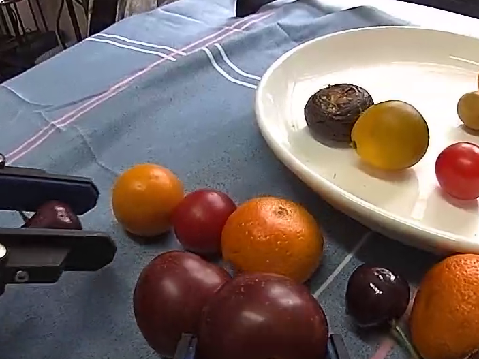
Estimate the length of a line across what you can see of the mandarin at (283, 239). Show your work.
Physical span ≈ 4.3 cm
Edges: (221, 230), (323, 245)
Span in the image = sqrt((323 - 221)^2 + (245 - 230)^2) = 103 px
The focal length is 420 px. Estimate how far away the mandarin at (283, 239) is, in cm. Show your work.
Depth = focal length * physical span / span in the image = 420 * 4.3 / 103 = 17.5 cm
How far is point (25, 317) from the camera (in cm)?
17.9
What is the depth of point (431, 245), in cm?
15.4
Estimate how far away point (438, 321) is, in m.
0.133
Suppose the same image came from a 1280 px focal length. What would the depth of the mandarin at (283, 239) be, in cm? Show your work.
Depth = focal length * physical span / span in the image = 1280 * 4.3 / 103 = 53.4 cm
